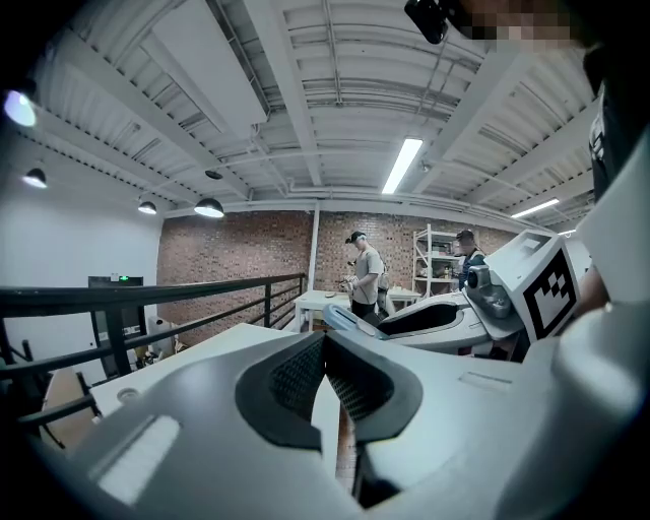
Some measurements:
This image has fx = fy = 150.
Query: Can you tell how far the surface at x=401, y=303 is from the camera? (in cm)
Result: 292.2
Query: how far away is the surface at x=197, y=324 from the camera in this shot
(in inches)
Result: 26.3
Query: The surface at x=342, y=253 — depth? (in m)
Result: 3.162
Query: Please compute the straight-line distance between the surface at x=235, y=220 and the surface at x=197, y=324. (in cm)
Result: 354.5
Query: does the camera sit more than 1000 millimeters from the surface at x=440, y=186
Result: yes
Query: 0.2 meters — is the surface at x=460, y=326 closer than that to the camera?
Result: yes
